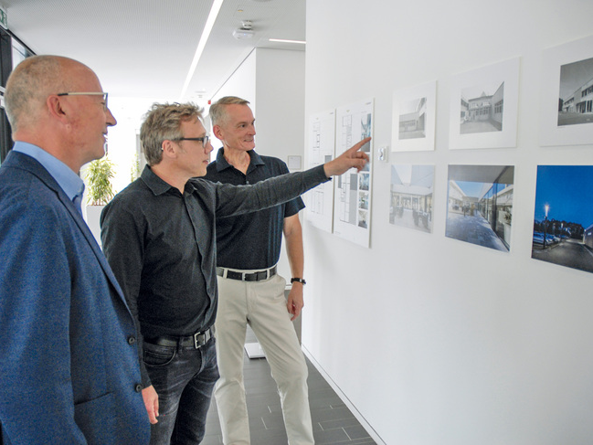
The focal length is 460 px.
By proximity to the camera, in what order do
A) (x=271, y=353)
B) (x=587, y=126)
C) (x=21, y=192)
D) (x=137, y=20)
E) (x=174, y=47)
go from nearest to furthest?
(x=21, y=192), (x=587, y=126), (x=271, y=353), (x=137, y=20), (x=174, y=47)

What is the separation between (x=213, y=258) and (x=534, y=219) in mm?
1124

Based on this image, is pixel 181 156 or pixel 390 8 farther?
pixel 390 8

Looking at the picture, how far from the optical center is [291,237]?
2.68 meters

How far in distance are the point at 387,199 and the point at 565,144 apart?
113cm

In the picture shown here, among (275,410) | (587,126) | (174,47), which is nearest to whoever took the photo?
(587,126)

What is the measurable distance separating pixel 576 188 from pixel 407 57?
116 cm

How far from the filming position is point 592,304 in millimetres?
1261

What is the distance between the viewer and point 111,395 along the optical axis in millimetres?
1077

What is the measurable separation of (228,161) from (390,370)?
139 cm

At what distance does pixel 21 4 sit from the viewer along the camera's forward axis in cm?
439

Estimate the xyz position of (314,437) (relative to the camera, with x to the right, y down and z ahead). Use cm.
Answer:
(10, 122, 262)

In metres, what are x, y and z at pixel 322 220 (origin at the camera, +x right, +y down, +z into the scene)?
(0.19, -0.01, 3.35)

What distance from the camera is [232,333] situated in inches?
95.9

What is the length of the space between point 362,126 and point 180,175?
1307 millimetres

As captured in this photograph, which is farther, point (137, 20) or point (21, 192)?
point (137, 20)

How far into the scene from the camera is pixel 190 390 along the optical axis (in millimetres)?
1830

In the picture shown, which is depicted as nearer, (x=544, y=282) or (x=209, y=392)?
(x=544, y=282)

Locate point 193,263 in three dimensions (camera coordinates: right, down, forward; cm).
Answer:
(-37, 15, 165)

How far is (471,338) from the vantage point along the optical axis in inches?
69.4

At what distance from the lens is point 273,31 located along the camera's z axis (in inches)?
197

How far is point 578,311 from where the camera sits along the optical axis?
1.30 m

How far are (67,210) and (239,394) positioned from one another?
169cm
